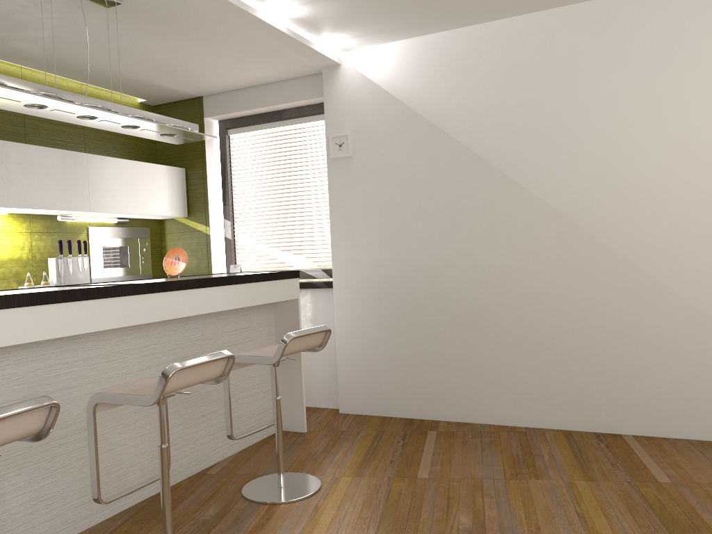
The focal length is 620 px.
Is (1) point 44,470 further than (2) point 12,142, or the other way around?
(2) point 12,142

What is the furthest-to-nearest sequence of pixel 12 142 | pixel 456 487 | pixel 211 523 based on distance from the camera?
pixel 12 142
pixel 456 487
pixel 211 523

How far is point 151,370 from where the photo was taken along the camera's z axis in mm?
3296

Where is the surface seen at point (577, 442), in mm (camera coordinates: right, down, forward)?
(1363, 1081, 3796)

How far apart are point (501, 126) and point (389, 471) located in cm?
235

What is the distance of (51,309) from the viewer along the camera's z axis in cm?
253

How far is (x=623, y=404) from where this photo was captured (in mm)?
3905

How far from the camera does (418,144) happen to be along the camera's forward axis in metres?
4.43

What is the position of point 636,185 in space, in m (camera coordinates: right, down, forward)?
(1.74, -0.50, 3.82)

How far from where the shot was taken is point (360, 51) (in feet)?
15.1

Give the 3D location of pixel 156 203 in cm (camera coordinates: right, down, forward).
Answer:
(-167, -53, 514)

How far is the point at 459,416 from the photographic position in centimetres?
437

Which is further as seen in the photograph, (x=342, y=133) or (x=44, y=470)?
(x=342, y=133)

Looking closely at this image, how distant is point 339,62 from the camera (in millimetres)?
4648

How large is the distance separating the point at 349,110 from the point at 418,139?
607 millimetres

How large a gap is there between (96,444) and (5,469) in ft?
1.58

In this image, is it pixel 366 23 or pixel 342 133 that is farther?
pixel 342 133

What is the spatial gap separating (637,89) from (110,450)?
364 centimetres

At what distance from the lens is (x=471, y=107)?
4250mm

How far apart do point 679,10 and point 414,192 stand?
1964mm

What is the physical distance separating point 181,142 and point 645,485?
3.27m

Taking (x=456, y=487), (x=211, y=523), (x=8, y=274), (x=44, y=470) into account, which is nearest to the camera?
(x=44, y=470)

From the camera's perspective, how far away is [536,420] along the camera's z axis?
414 centimetres
